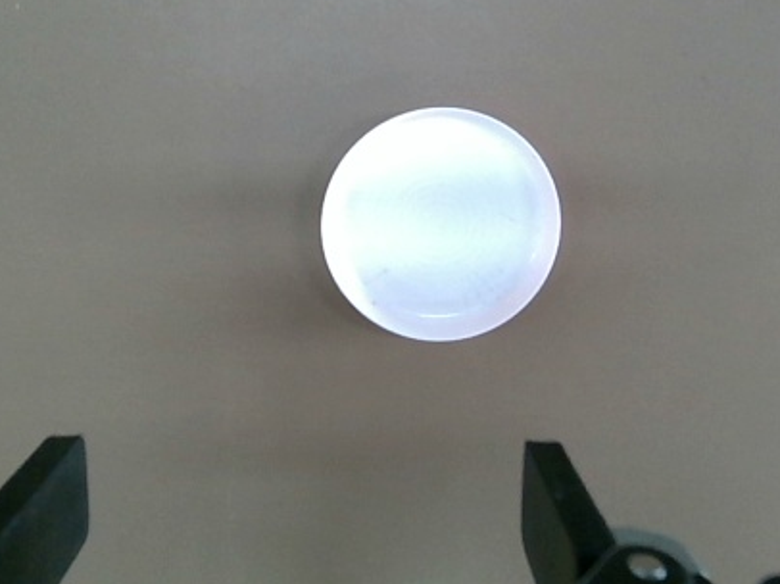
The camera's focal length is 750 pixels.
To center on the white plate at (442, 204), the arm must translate right.
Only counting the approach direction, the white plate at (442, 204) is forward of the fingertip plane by 426 millimetres.
